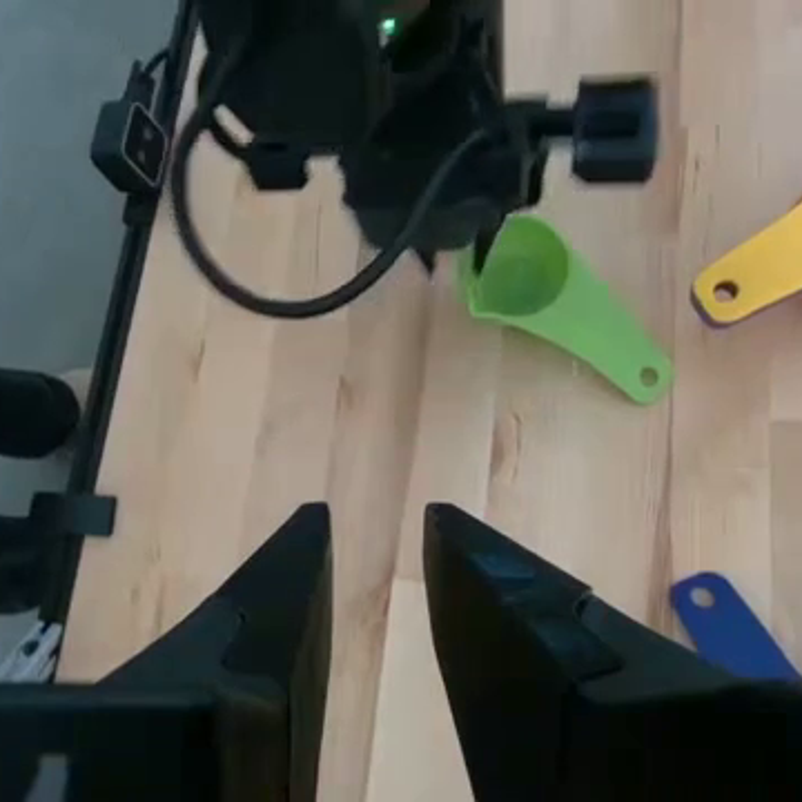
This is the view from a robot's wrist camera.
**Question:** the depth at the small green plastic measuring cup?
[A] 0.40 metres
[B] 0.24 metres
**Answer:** [A] 0.40 metres

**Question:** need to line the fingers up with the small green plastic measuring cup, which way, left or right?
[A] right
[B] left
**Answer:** [A] right

